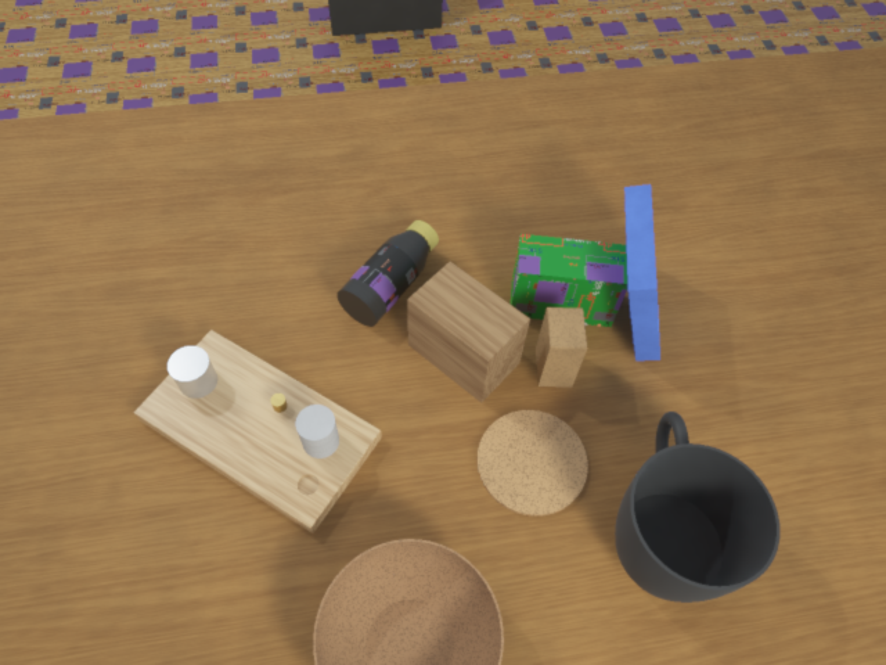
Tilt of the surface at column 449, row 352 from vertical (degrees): 0
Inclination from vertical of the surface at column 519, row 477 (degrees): 90
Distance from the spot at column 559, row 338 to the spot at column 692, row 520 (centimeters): 17.3
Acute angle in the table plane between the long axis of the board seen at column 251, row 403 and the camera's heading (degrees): 61
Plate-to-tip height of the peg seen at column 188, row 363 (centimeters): 3.0
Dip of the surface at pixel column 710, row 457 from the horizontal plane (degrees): 88
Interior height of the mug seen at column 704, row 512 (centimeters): 7.7
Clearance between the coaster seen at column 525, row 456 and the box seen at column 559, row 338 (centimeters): 2.5
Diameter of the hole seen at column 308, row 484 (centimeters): 1.6
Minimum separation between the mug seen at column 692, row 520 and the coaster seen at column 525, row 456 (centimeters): 3.3
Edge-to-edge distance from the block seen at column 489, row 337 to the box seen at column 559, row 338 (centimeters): 1.5
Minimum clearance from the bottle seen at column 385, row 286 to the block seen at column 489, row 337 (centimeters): 2.9
